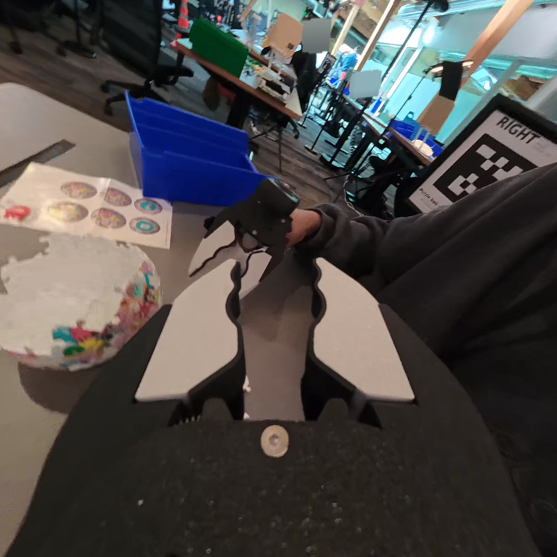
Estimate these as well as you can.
Going straight from the surface at column 19, row 169 to the surface at column 77, row 117 covers 23 cm.
Between the surface at column 441, row 116 and the surface at column 19, row 169, the lens is nearest to the surface at column 19, row 169.
The range from the camera to the surface at column 52, row 101 is 50 cm.
The distance between the lens and the surface at column 421, row 179 is 70 cm.
The direct distance between the surface at column 441, row 116 and the surface at column 52, row 101 works out to 248 cm.
By my estimate, the surface at column 199, row 126 is 56 cm from the camera.
Of the two, the surface at column 15, row 65 and the surface at column 77, row 117, the farther is the surface at column 15, row 65.
